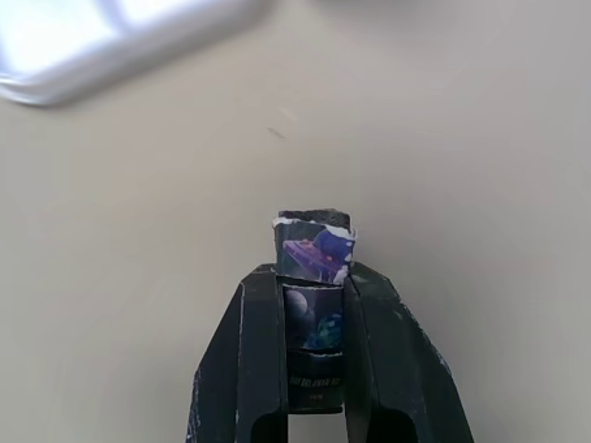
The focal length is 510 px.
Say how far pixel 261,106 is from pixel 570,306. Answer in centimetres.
Just about 11.3 cm.
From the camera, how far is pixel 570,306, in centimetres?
Close to 16.2 cm.
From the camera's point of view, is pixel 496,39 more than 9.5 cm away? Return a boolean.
true
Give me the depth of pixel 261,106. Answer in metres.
The camera is 0.150 m from pixel 261,106.
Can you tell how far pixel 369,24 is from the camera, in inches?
Depth: 6.1 in.
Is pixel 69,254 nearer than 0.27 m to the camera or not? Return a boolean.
true
